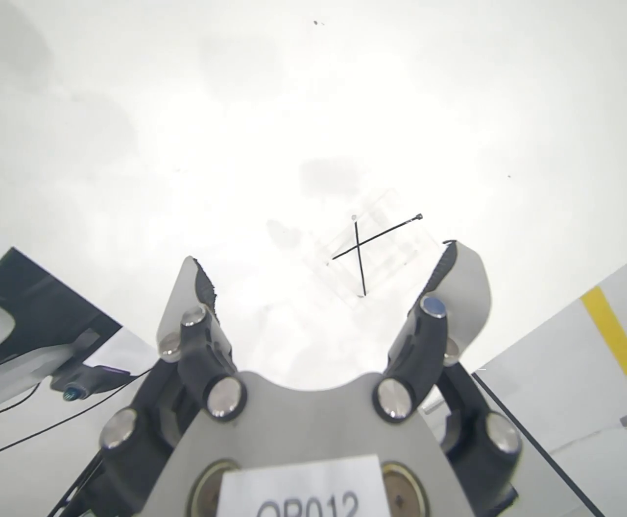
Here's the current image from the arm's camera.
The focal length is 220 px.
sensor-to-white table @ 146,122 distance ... 20.3 centimetres.
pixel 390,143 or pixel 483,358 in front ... Pixel 390,143.
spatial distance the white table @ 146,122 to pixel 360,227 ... 22.7 centimetres.
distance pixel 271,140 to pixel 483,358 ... 37.1 centimetres.
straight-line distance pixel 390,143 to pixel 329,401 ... 21.9 centimetres.
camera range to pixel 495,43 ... 19.4 centimetres.
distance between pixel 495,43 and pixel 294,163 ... 20.9 centimetres.
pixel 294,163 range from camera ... 21.8 centimetres.
